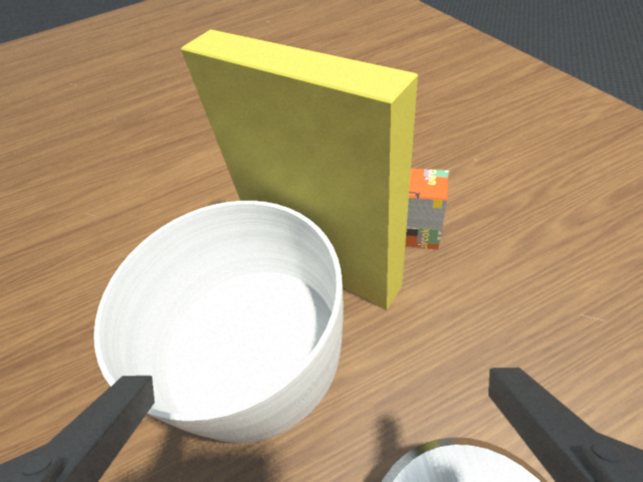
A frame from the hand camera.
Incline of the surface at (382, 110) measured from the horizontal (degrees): 90 deg
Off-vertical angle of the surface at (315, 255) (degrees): 4 deg
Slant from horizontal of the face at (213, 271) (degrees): 83 deg
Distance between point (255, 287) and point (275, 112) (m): 0.132m
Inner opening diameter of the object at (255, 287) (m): 0.119m
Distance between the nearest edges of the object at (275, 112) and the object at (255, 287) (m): 0.005m
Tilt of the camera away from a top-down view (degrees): 40 deg
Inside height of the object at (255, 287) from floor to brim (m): 0.064m
